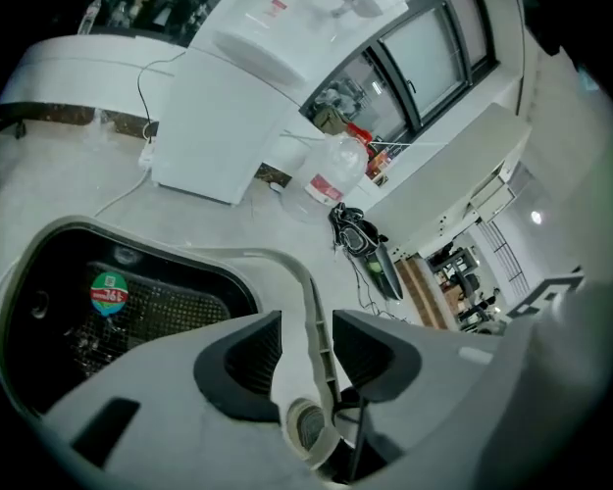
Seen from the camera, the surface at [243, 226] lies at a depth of 50 centimeters.
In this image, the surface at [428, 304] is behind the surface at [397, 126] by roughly 33 centimeters.
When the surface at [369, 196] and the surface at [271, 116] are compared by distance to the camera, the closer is the surface at [271, 116].
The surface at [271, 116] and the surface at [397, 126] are 143 centimeters apart.
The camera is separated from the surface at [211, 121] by 25 centimeters.
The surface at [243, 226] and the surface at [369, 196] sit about 106 centimeters from each other.
